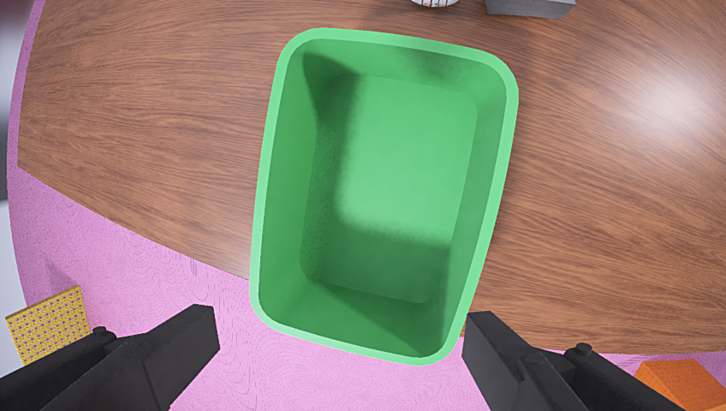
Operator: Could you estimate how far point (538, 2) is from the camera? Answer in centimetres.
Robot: 18.0 cm
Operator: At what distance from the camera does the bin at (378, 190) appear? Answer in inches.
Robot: 10.0 in
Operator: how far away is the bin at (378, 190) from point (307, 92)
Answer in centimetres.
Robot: 9.9 cm
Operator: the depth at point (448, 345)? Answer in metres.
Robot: 0.178 m
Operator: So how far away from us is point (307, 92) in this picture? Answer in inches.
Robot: 8.2 in
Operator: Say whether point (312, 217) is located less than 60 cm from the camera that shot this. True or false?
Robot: true
